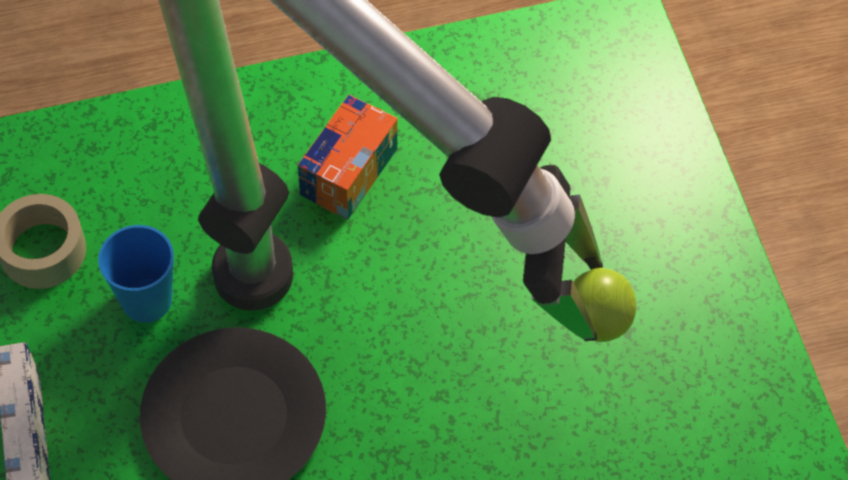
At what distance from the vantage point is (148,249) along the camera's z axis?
6.875 ft

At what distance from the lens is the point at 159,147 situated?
2.241 meters

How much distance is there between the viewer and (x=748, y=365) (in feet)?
6.908

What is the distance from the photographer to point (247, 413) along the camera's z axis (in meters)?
2.060

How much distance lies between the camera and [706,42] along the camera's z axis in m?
3.192

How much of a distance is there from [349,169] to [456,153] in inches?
23.30

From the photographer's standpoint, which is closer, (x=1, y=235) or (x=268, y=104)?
(x=1, y=235)

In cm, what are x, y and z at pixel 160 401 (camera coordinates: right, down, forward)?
(-30.4, 18.7, 205.7)

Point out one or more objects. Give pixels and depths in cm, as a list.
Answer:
- cup [138, 268]: 212.5 cm
- box [348, 156]: 215.4 cm

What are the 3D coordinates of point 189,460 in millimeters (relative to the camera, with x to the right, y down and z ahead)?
(-267, 251, 2024)

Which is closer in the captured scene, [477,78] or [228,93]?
[228,93]

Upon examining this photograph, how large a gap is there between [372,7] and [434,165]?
69.2cm

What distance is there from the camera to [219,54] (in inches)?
68.45

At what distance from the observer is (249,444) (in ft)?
6.696

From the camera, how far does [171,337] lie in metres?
2.111

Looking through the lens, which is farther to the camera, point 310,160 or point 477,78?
point 477,78

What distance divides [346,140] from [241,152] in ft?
1.001

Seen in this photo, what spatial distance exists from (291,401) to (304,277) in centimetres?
16.7
